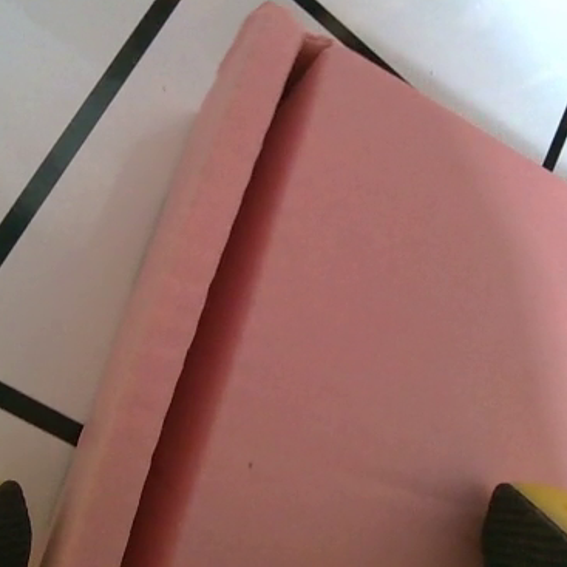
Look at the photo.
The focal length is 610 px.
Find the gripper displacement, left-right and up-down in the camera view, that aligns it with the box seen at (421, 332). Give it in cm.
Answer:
Right 2.5 cm, up 2.5 cm.
